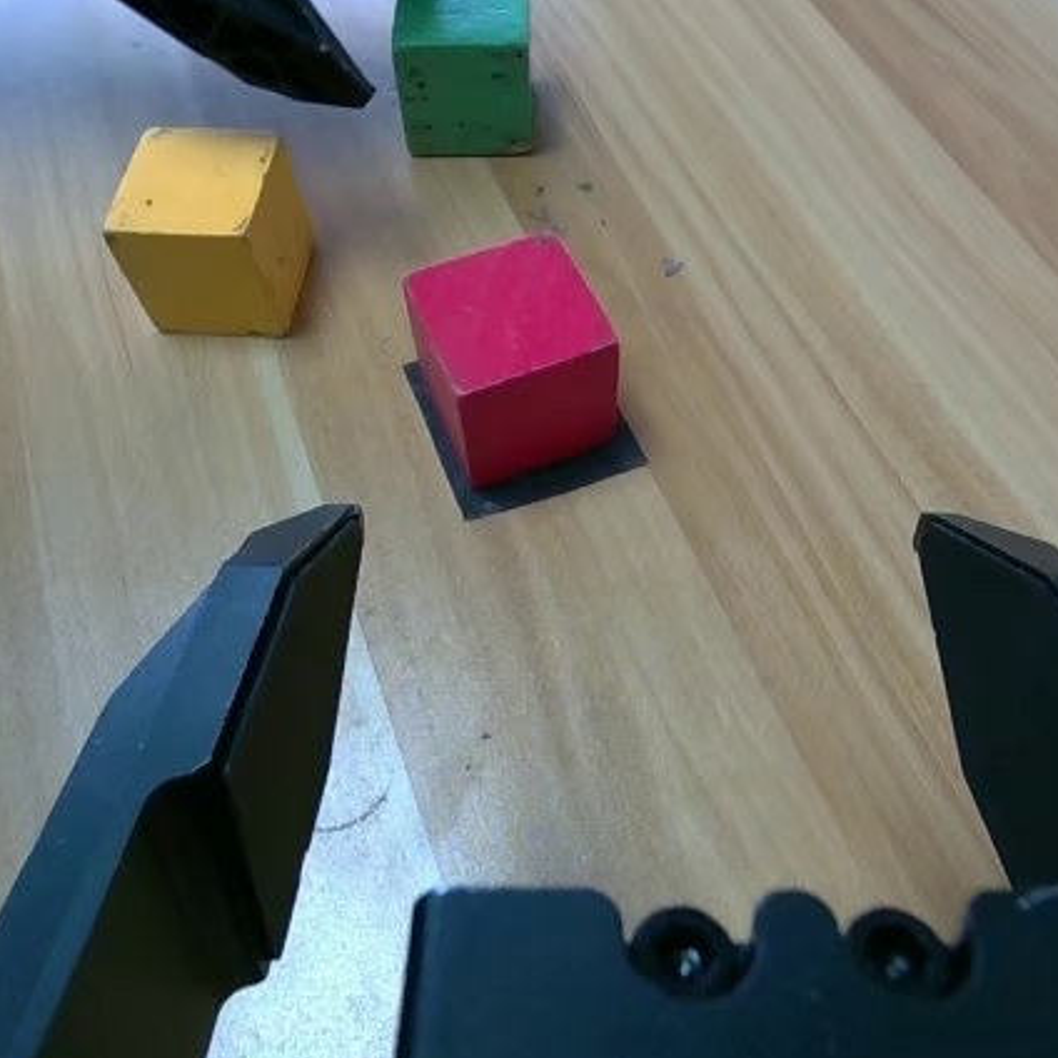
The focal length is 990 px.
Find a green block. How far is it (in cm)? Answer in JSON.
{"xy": [462, 23], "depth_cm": 28.8}
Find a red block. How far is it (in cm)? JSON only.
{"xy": [517, 353], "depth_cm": 22.1}
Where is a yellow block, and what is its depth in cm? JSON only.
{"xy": [208, 223], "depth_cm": 24.6}
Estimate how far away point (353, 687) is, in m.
0.221
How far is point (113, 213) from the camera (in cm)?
24.9
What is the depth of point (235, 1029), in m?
0.184
